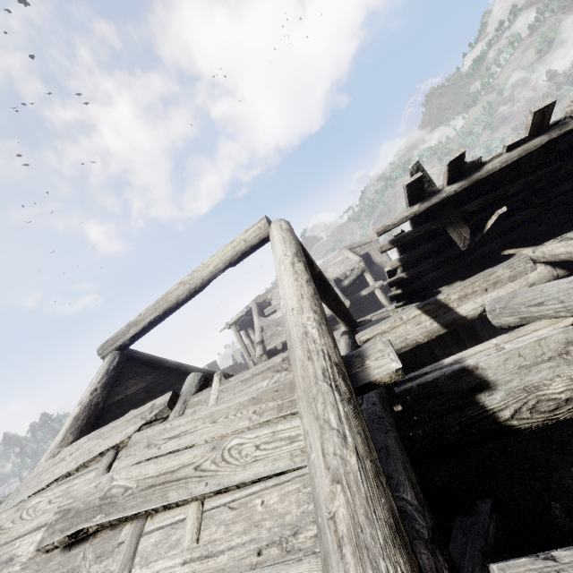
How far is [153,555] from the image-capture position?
2.09 meters

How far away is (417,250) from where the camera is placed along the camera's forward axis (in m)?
6.96

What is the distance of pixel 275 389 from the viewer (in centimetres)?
281

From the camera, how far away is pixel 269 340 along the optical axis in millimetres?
14578

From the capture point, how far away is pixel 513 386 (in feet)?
9.91

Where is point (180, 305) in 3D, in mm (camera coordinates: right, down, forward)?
(-2274, 413, 6141)

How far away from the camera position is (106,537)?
241cm

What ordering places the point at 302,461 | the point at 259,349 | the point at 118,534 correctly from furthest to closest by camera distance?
the point at 259,349
the point at 118,534
the point at 302,461

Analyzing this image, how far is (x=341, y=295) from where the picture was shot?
14.2 metres

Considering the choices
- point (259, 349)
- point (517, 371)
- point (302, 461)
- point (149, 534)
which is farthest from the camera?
point (259, 349)

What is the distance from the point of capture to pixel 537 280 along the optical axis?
6.44m

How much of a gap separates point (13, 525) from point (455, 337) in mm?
10475

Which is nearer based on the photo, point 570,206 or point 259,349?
point 570,206

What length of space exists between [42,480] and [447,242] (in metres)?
8.78

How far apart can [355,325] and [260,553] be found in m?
7.77

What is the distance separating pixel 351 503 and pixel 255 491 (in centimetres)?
95

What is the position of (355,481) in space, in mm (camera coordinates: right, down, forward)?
(364, 1021, 1502)

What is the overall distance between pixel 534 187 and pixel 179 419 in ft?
27.5

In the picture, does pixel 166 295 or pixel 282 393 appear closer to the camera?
pixel 282 393

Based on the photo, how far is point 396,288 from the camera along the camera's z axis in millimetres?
8289

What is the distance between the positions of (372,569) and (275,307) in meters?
16.2

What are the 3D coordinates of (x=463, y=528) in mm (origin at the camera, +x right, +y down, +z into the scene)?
(4132, 5660, 6695)

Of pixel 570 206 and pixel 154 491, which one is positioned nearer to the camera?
pixel 154 491
